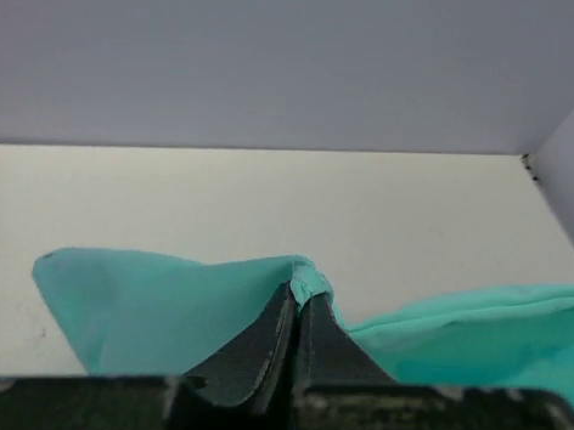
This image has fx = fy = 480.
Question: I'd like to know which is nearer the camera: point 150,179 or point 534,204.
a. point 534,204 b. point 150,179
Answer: b

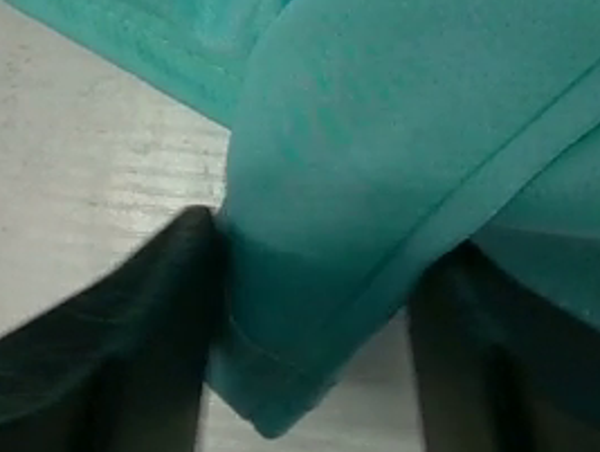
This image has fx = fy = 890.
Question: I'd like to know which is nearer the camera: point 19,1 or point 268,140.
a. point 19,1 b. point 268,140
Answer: b

